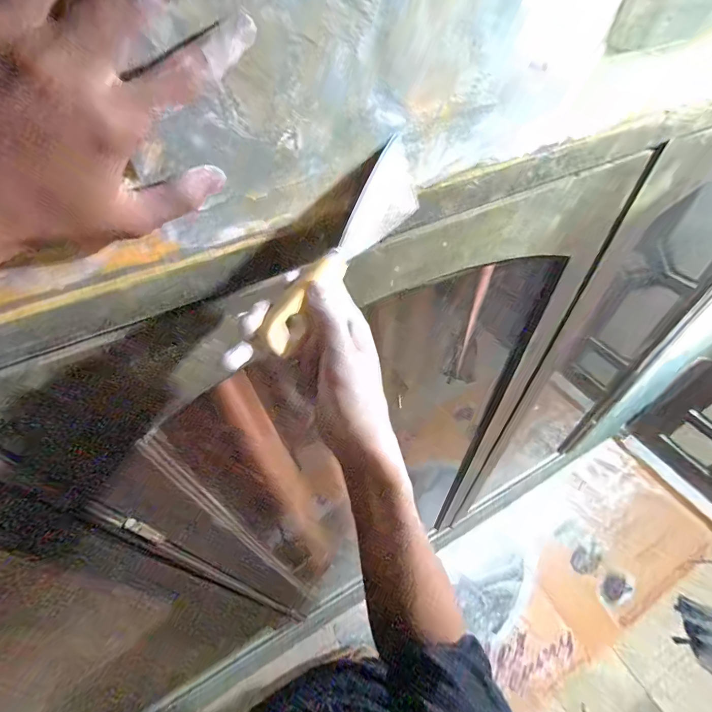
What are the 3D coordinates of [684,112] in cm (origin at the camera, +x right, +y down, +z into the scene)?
(35.9, -26.5, 38.5)

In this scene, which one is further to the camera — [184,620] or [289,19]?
[184,620]

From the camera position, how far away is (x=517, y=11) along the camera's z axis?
22.6 cm

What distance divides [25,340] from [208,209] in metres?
0.143

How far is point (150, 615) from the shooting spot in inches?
18.20

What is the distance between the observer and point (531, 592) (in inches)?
64.70

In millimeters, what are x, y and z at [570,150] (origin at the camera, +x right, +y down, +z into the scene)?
(205, -197, 338)

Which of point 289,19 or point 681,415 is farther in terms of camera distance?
point 681,415

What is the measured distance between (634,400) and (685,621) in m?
1.003

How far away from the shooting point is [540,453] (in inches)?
88.37

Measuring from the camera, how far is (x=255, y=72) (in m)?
0.184

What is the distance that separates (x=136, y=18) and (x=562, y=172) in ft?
1.239

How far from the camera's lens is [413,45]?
21.2cm

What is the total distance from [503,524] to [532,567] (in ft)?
0.824

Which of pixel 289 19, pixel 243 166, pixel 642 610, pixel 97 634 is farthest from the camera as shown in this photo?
pixel 642 610

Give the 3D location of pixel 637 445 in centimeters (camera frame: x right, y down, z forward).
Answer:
(163.5, 51.7, 204.7)

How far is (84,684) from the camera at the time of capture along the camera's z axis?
410 mm

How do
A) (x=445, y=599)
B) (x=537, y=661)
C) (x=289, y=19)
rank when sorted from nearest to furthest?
1. (x=289, y=19)
2. (x=445, y=599)
3. (x=537, y=661)

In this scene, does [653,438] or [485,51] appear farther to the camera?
[653,438]

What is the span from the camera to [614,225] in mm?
490

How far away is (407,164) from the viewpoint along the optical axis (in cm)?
26.3

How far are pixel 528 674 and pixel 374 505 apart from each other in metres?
1.894

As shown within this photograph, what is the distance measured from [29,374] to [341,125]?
271 millimetres
